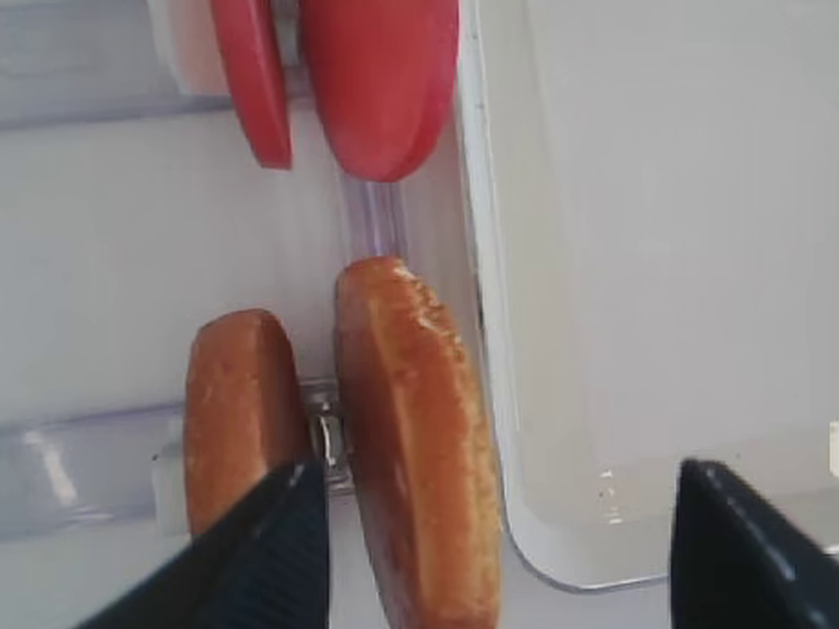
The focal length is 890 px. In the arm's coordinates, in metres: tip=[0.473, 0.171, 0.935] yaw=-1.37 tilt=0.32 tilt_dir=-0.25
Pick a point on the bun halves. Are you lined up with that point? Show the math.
Bun halves: pixel (417, 448)
Going straight down, the gripper lands at: (455, 405)
Offset right in the picture ~ -0.008 m
Offset up in the picture ~ -0.009 m
Picture right, in the arm's axes = (cos(yaw), sin(yaw)) = (cos(-1.37), sin(-1.37)) = (0.199, -0.980)
Picture up, in the arm's axes = (-sin(yaw), cos(yaw)) = (0.980, 0.199)
Move = offset right * picture right + offset up * picture up = -0.008 * (0.199, -0.980) + (-0.009) * (0.980, 0.199) = (-0.010, 0.006) m
Goal = tip + move = (0.473, 0.171) + (-0.010, 0.006) = (0.463, 0.177) m
Distance to move = sqrt((-0.010)**2 + 0.006**2) = 0.012 m
Lined up (within 0.02 m)? 0.012 < 0.02, so yes
